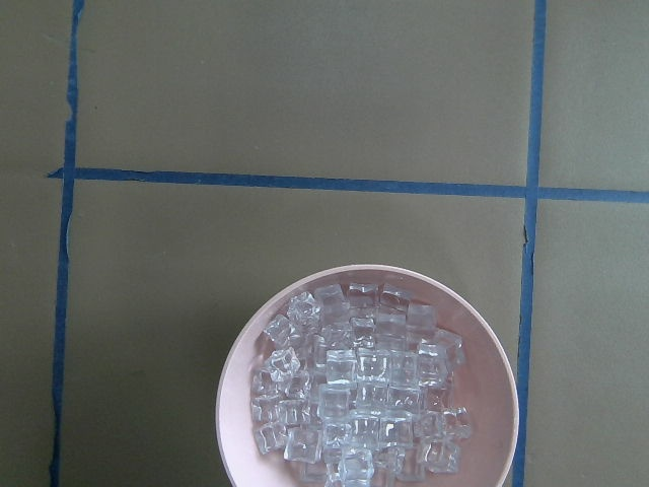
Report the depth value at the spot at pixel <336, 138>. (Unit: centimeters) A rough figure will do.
41 centimeters from the camera.
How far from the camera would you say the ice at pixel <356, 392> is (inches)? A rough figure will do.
It's 14 inches away.
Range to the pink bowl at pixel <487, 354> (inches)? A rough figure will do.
About 13 inches from the camera.
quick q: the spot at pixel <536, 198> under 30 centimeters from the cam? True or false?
False.
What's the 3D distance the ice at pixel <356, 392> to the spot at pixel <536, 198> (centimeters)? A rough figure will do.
About 23 centimeters apart.
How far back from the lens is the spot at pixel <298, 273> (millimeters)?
The camera is 409 millimeters from the spot at pixel <298, 273>.
